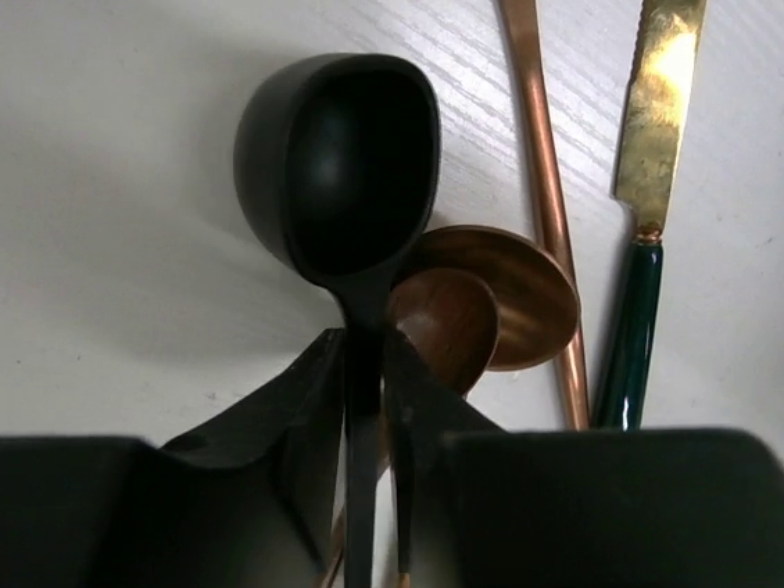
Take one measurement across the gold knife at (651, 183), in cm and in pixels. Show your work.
True span ≈ 1.6 cm
Edges: (617, 178), (671, 187)
Span in pixels = √((671 - 617)² + (187 - 178)²) = 55 px
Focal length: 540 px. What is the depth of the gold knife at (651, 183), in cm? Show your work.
Depth = focal length · true span / span in pixels = 540 · 1.6 / 55 = 15.7 cm
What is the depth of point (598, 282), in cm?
16.4
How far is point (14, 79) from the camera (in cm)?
11.5
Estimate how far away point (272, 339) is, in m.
0.148
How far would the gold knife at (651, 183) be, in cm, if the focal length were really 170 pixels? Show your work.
Depth = focal length · true span / span in pixels = 170 · 1.6 / 55 = 4.9 cm
